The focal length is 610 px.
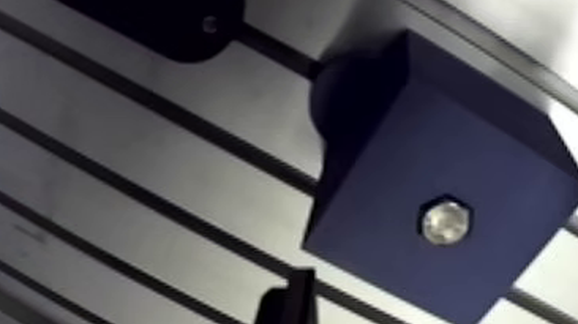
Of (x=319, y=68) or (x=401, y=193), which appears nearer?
(x=401, y=193)

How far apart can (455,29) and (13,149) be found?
232 millimetres

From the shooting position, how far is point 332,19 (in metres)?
0.248

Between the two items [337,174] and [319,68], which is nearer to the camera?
[337,174]

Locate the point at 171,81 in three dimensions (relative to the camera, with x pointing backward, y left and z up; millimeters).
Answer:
(-273, 54, 37)

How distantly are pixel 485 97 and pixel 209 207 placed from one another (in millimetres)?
149

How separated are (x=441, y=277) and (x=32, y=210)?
23.4cm

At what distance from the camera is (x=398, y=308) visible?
1.004 feet

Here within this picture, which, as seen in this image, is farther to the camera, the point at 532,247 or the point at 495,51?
the point at 495,51

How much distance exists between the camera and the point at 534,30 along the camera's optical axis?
234 mm

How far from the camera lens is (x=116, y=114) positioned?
0.285m

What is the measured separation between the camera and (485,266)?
0.206 m

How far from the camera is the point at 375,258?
8.33 inches

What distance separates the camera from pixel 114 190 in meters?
0.304

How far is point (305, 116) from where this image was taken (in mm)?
270

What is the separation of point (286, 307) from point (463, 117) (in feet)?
0.283

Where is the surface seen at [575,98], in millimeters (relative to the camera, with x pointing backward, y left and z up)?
(-249, -127, 30)
